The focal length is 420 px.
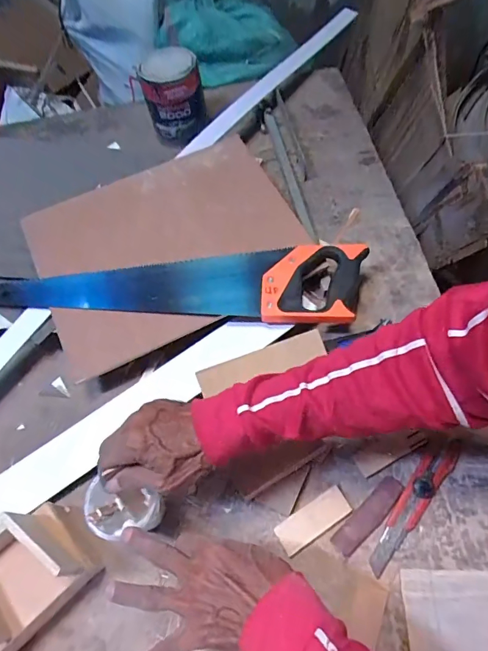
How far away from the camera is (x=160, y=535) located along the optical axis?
47.9 centimetres

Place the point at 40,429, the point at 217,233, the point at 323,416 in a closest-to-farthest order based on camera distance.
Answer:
1. the point at 323,416
2. the point at 40,429
3. the point at 217,233

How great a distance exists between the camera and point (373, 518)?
0.466 m

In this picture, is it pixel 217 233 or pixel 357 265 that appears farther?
pixel 217 233

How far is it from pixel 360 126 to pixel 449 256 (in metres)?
0.290

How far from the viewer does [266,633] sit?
11.87 inches

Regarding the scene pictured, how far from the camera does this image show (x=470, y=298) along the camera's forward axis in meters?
0.313

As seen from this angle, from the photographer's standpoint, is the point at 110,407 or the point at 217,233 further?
the point at 217,233

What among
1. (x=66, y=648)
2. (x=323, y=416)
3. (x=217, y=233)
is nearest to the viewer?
(x=323, y=416)

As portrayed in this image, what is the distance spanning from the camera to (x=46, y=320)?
571 mm

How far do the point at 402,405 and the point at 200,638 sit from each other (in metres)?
0.239

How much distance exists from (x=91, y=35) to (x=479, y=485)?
3.992 feet

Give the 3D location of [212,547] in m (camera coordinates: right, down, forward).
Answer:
(-0.026, 0.185, 0.348)

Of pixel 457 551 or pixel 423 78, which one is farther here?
pixel 423 78

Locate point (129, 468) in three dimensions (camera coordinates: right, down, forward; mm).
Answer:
(-102, 126, 369)

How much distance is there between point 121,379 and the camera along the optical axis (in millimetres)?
579

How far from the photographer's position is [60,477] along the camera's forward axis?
0.507 metres

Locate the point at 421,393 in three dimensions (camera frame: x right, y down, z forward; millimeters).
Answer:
(140, 54, 331)

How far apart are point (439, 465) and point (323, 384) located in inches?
9.38

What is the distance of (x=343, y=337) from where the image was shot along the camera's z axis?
57.8cm

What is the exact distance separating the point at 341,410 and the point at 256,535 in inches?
8.49

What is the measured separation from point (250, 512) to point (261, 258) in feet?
1.072

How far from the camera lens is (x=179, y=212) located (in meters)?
0.630
